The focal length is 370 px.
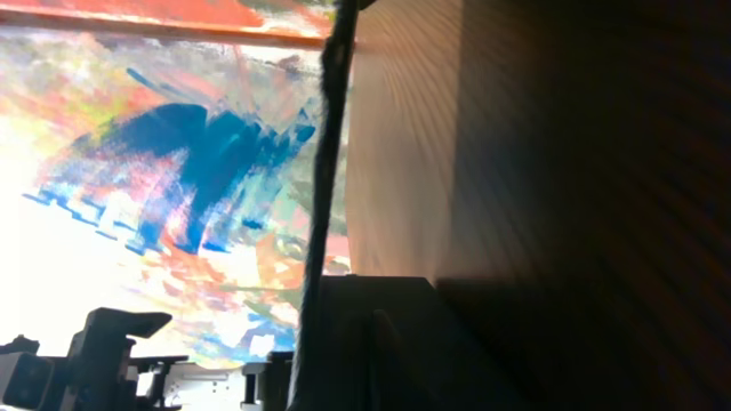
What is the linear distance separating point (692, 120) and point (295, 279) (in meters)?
1.258

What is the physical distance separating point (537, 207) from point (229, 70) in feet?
2.818

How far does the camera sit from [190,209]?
1.070 meters

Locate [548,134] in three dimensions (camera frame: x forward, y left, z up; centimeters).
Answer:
(13.6, -6.9, 2.6)

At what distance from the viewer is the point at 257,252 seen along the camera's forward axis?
1.191m

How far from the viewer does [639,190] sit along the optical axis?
3.87 inches

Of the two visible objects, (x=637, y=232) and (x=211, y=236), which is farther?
(x=211, y=236)

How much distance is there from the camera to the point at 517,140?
0.158 metres

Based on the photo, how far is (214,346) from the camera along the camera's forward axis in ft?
4.811

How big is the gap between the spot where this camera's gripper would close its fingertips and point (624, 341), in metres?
0.074

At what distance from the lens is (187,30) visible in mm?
795

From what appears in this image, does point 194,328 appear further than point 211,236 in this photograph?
Yes

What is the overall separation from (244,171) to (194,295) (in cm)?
55.3

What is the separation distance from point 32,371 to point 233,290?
0.979 meters

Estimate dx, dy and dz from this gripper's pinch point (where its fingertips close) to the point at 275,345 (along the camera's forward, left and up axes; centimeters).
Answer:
(139.7, 34.8, -53.7)

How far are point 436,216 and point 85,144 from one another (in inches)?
40.13

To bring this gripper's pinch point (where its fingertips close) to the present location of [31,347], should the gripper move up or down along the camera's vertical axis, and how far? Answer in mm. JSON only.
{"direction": "down", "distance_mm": 98}

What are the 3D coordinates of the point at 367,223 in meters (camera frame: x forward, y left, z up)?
(0.586, -0.008, -0.031)

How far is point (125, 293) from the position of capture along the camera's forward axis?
49.15 inches

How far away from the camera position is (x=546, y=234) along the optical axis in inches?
5.40

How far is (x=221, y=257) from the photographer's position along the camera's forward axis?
1188 mm

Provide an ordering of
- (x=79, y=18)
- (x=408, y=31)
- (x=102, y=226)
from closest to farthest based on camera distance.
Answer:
1. (x=408, y=31)
2. (x=79, y=18)
3. (x=102, y=226)

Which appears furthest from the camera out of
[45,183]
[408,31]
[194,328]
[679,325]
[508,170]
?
[194,328]

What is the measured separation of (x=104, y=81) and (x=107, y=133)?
0.439ft

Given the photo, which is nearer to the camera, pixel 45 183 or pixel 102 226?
pixel 45 183

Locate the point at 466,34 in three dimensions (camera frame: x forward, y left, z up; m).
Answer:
(0.211, -0.060, 0.097)

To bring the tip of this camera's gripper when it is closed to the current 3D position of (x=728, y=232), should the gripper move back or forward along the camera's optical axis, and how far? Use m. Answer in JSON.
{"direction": "back", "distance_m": 0.018}
